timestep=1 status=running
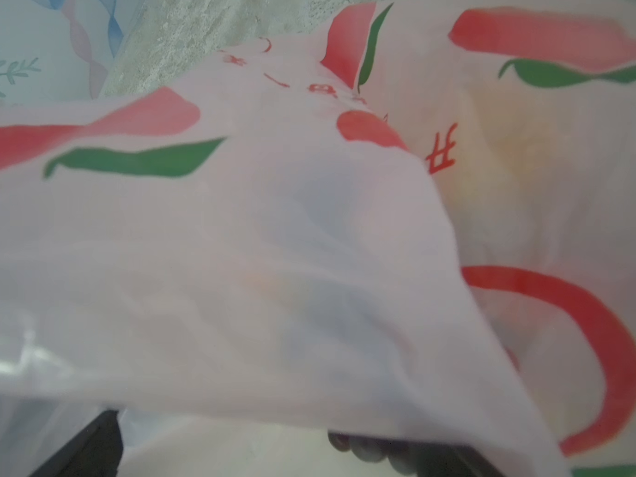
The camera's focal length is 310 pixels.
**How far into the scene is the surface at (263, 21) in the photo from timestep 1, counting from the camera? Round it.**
32 centimeters

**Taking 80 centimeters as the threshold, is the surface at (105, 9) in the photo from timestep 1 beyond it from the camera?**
No

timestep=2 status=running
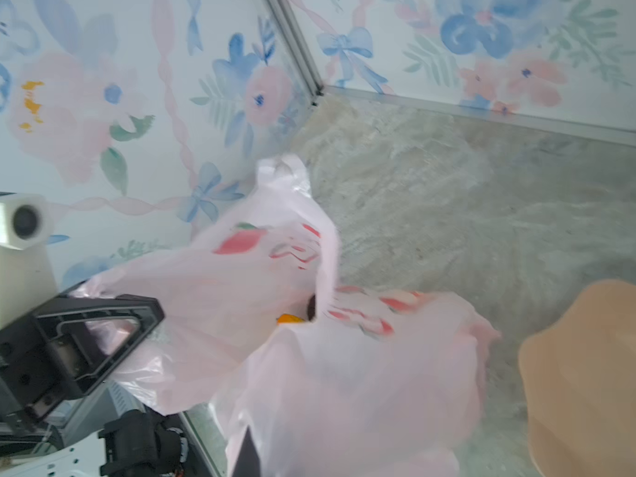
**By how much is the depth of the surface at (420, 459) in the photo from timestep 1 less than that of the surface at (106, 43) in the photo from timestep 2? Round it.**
38 centimeters

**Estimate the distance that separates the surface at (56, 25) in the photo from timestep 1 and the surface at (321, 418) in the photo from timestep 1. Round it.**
53 centimeters

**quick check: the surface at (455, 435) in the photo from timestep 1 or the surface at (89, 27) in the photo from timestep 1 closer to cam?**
The surface at (455, 435) in the photo from timestep 1

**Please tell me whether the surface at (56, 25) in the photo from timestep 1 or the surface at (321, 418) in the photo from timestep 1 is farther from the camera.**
The surface at (56, 25) in the photo from timestep 1

